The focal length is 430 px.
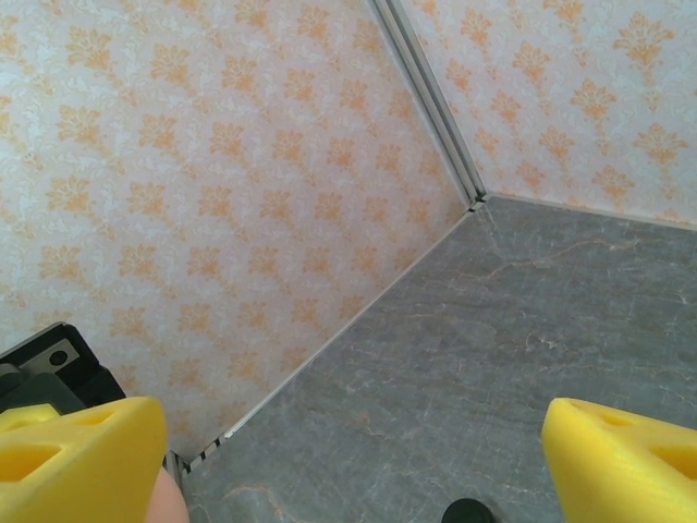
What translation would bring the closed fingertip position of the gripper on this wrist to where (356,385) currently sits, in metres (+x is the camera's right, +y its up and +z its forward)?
(0.005, -0.145, 0.510)

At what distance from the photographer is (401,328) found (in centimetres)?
64.3

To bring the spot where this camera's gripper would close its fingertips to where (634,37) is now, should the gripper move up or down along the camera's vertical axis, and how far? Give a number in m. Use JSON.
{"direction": "up", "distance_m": 0.265}

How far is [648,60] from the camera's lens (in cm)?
44.4

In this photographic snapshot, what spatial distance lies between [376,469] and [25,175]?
568 mm

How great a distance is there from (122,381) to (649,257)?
753mm

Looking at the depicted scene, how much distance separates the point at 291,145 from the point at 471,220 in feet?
1.122

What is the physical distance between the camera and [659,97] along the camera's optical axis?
0.459 meters

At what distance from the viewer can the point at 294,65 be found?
0.657 metres

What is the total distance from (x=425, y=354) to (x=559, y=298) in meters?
0.185

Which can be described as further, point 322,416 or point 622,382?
point 322,416

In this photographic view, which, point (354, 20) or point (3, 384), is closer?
point (3, 384)

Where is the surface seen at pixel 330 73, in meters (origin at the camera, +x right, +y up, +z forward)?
(-0.036, 0.298, 0.685)

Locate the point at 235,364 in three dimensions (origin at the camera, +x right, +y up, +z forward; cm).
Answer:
(-20.2, -18.4, 73.4)

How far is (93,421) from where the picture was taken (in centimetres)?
8.0

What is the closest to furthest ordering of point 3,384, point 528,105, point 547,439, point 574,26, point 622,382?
point 547,439, point 3,384, point 622,382, point 574,26, point 528,105

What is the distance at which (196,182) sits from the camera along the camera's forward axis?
0.635m

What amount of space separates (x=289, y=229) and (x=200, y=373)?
28.2 centimetres

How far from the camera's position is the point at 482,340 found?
1.777ft

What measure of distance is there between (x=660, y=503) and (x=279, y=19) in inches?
27.89

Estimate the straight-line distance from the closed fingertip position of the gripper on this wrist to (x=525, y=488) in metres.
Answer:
0.375

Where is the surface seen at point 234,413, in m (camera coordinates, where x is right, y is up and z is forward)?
(-0.210, -0.277, 0.755)

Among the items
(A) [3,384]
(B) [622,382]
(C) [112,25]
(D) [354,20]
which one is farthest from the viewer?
(D) [354,20]

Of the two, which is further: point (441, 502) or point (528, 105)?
point (528, 105)

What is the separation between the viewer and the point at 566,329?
0.489 metres

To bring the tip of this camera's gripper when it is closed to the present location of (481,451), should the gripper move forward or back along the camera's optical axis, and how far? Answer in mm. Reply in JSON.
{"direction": "forward", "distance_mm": 340}

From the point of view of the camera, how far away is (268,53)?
2.087ft
